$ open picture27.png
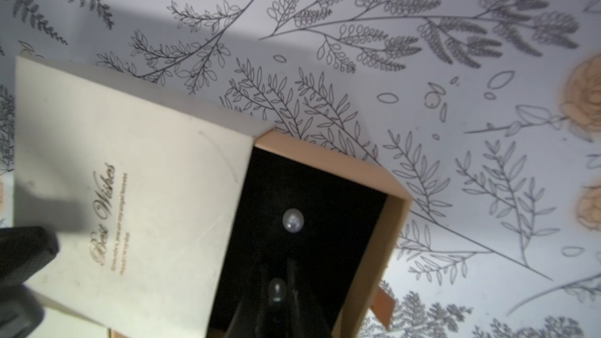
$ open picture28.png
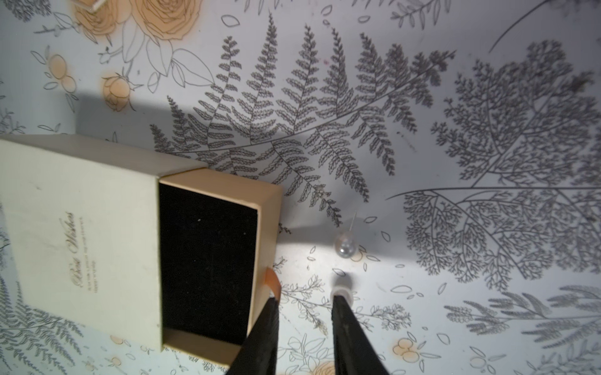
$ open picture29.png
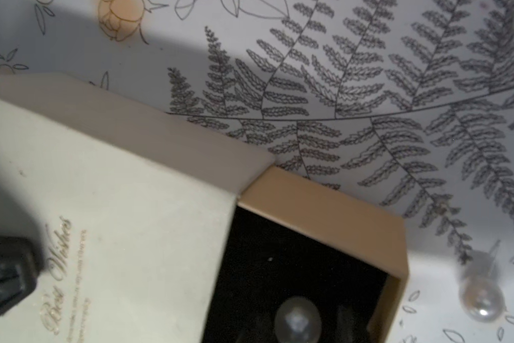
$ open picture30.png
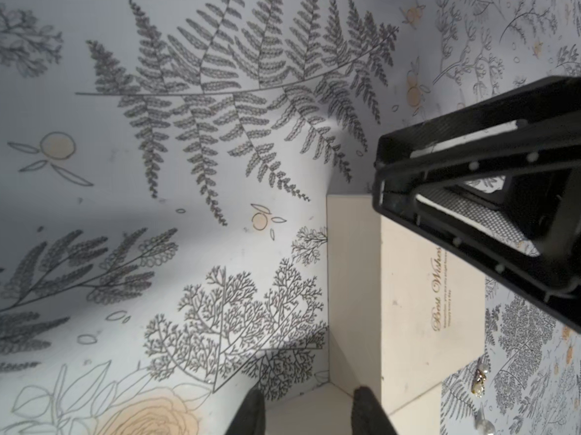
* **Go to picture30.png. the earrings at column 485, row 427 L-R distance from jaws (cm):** 15.1 to the right
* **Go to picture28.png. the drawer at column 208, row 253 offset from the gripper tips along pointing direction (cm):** 1.5
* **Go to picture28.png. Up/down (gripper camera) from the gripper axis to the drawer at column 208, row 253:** up
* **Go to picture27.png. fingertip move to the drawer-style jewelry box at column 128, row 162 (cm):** 5.2 to the left / 4.6 up / 0.6 forward
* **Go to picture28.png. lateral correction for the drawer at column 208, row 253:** left
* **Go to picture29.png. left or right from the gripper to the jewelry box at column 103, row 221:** left
